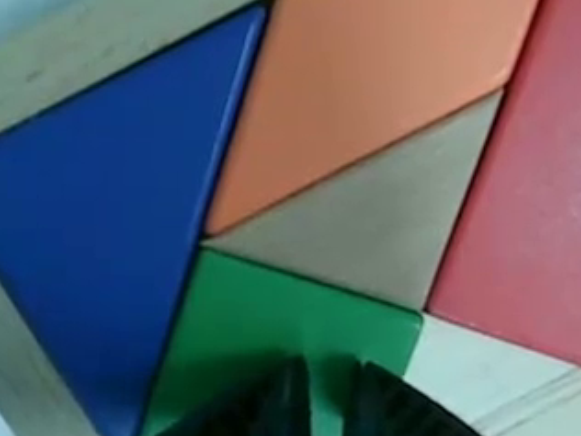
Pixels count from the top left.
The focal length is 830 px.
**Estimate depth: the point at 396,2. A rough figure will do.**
approximately 5 in

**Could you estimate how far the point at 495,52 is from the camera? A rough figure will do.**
approximately 5 in

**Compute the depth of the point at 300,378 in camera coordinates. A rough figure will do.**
approximately 5 in

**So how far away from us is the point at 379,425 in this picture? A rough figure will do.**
approximately 4 in

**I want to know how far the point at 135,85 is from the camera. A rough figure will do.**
approximately 4 in

